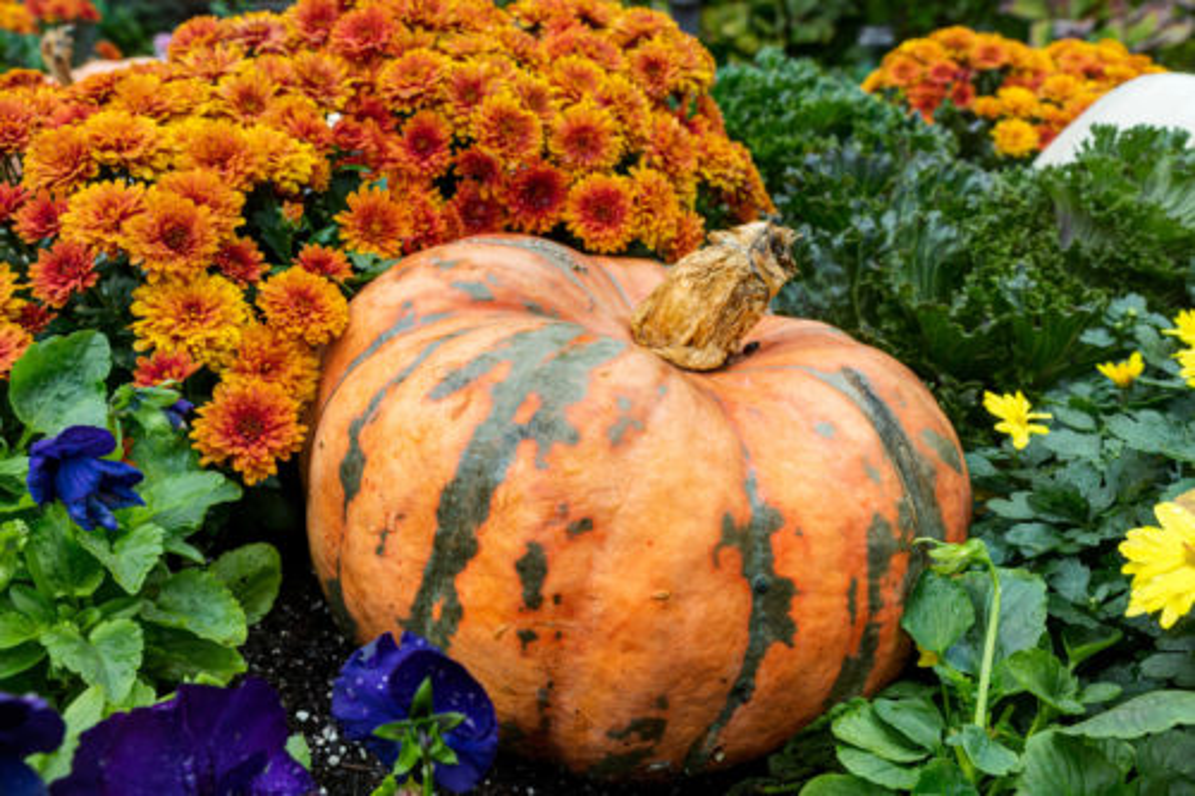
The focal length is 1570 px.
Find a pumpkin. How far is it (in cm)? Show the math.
Pixel: (624, 496)
Opposite edges: (319, 405), (911, 577)
Size in pixels = √((911 - 319)² + (577 - 405)²) = 616 px
Physical size ≈ 27.0 cm
Distance = focal length × physical size / size in pixels = 1570 × 27.0 / 616 = 68.8 cm
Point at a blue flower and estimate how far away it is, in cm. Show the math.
Pixel: (393, 696)
Opposite edges: (347, 663), (495, 751)
Size in pixels = √((495 - 347)² + (751 - 663)²) = 172 px
Physical size ≈ 5.7 cm
Distance = focal length × physical size / size in pixels = 1570 × 5.7 / 172 = 52.0 cm
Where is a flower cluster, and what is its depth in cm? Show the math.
Pixel: (1007, 82)
Opposite edges: (868, 77), (1162, 70)
Size in pixels = √((1162 - 868)² + (77 - 70)²) = 294 px
Physical size ≈ 25.4 cm
Distance = focal length × physical size / size in pixels = 1570 × 25.4 / 294 = 135.6 cm
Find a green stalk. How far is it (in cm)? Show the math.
Pixel: (988, 651)
Opposite edges: (981, 727), (995, 567)
Size in pixels = √((995 - 981)² + (727 - 567)²) = 161 px
Physical size ≈ 6.6 cm
Distance = focal length × physical size / size in pixels = 1570 × 6.6 / 161 = 64.4 cm
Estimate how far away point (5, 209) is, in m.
0.757
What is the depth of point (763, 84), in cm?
133.7
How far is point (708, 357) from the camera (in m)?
0.752
